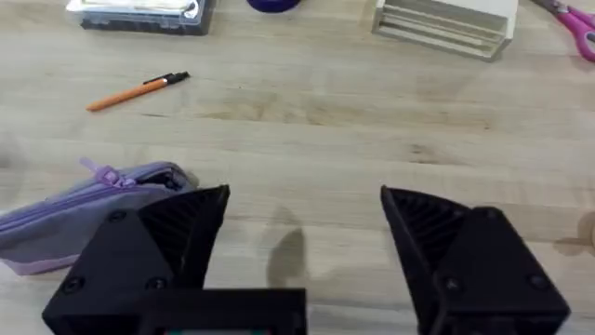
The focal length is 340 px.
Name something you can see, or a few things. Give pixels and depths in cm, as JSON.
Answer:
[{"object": "bag", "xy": [88, 219], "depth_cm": 34.5}, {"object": "pen", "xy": [138, 90], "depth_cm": 47.9}]

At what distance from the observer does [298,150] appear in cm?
45.6

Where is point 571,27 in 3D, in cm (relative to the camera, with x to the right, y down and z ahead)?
(40.3, -20.2, 50.9)

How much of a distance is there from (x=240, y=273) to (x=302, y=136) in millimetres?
192

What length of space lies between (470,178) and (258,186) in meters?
0.275

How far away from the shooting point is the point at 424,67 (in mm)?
497

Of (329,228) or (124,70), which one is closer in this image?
(329,228)

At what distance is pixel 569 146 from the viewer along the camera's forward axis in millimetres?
454

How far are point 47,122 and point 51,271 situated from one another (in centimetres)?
20.4

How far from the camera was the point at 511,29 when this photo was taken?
452 millimetres

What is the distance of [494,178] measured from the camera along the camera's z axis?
44.1 cm

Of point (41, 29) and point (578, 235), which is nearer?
point (578, 235)

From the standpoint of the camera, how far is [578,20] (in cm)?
50.4

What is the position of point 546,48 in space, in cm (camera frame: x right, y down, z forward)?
(36.4, -16.9, 50.5)

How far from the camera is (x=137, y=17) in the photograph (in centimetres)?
48.9

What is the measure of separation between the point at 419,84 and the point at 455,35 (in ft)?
0.295

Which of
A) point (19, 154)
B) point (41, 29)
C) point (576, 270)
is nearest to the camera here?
point (576, 270)

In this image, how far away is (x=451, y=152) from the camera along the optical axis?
453 mm
